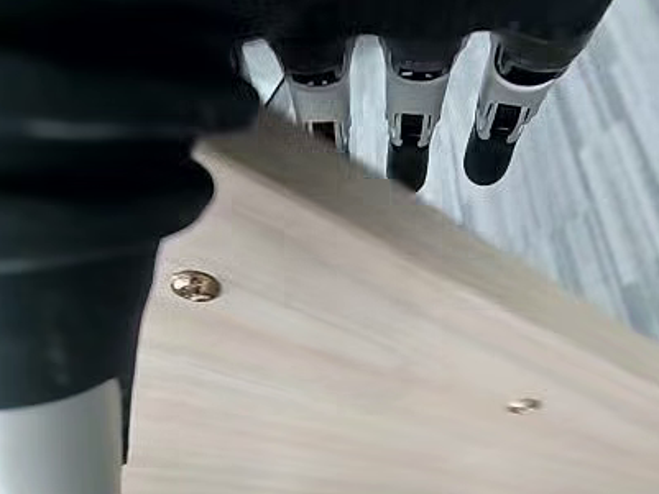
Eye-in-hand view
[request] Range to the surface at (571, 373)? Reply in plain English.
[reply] The distance from the camera to the surface at (571, 373) is 14.9 centimeters.
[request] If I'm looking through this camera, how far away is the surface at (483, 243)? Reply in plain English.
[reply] Measured from the camera, the surface at (483, 243) is 12.8 centimeters away.
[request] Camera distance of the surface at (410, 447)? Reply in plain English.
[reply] The surface at (410, 447) sits 19.6 centimeters from the camera.
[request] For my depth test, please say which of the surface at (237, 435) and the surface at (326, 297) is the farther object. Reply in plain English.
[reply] Between the surface at (237, 435) and the surface at (326, 297), the more distant from the lens is the surface at (237, 435).
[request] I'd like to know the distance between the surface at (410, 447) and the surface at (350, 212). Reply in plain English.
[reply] Measured in 3D, the distance from the surface at (410, 447) to the surface at (350, 212) is 13.2 centimeters.
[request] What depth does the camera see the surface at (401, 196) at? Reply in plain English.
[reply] The camera sees the surface at (401, 196) at a depth of 11.1 centimeters.
